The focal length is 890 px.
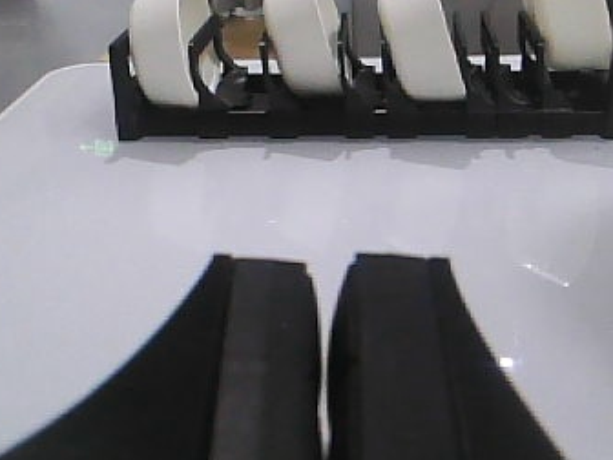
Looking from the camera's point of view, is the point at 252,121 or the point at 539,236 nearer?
the point at 539,236

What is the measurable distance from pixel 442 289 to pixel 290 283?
1.8 centimetres

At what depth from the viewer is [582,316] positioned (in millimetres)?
476

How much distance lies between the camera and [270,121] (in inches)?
27.86

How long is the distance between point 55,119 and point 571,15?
17.25 inches

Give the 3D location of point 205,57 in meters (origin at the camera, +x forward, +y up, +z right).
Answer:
(0.752, 0.146, -0.087)

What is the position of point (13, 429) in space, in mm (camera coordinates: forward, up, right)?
(414, -87, -129)

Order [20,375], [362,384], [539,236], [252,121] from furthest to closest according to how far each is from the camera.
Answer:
[252,121] > [539,236] > [20,375] > [362,384]

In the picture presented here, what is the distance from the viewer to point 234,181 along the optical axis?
25.39 inches

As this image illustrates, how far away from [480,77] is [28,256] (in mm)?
403

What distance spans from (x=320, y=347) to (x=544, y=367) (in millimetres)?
362

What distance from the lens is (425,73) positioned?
2.217ft

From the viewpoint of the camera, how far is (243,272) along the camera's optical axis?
110 mm

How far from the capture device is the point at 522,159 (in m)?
0.662

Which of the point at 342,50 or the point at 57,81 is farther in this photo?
the point at 57,81

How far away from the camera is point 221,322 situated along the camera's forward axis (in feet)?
0.328

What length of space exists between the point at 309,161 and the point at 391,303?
1.880 feet

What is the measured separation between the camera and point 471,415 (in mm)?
87

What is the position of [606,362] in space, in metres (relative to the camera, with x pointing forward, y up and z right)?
(0.440, -0.063, 0.144)

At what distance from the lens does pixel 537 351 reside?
1.481 feet

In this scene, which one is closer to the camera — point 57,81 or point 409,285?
point 409,285

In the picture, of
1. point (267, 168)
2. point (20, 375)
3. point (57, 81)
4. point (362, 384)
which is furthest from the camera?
point (57, 81)

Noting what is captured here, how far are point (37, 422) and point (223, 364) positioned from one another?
1.150 feet
